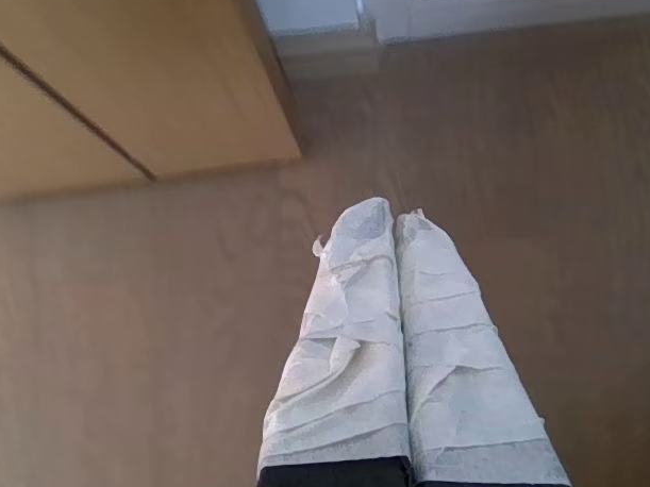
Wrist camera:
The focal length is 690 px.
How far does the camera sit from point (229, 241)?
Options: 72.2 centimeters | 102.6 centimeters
72.2 centimeters
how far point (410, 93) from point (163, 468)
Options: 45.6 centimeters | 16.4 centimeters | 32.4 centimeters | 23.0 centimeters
45.6 centimeters
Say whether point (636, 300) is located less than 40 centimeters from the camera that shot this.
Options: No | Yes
No
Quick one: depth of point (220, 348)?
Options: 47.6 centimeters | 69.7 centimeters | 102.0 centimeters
69.7 centimeters
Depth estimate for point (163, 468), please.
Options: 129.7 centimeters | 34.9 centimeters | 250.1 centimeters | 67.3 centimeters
67.3 centimeters
